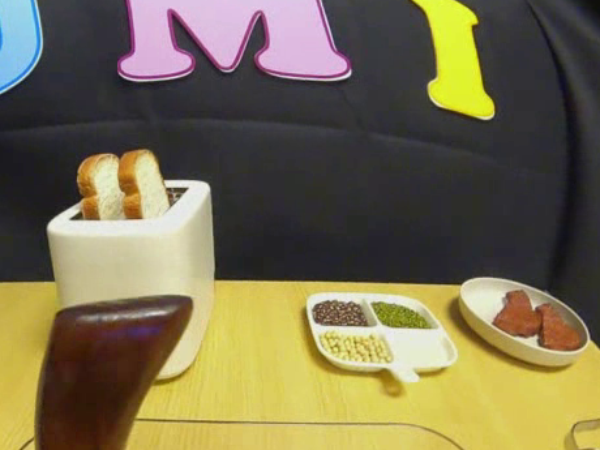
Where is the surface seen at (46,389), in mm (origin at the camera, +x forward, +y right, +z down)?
(57, -43, 32)

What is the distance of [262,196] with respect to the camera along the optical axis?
66.6 cm

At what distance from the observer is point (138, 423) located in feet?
0.901

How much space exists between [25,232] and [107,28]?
0.417 meters

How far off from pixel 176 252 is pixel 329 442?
20.5cm

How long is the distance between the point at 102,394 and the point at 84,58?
2.118 ft

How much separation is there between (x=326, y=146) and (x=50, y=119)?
432mm

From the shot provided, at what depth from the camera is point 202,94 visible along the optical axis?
606 mm

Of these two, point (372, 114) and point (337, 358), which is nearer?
point (337, 358)

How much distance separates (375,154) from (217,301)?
1.276ft

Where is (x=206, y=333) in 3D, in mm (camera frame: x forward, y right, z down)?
(427, -98, 131)

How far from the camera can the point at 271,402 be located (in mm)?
325

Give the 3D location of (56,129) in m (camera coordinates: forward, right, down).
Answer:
(0.559, -0.352, -0.186)

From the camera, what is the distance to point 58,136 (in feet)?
1.843

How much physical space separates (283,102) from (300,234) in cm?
23.9

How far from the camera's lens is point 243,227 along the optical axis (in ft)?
2.201

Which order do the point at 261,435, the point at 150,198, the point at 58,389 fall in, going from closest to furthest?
1. the point at 58,389
2. the point at 261,435
3. the point at 150,198

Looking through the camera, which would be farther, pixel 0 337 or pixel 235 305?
pixel 235 305

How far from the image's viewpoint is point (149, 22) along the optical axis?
1.830 ft

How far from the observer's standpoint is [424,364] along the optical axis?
39.2cm

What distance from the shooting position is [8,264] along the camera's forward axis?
585 millimetres

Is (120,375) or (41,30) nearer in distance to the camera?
(120,375)

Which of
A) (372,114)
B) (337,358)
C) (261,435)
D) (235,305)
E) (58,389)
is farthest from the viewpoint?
(372,114)
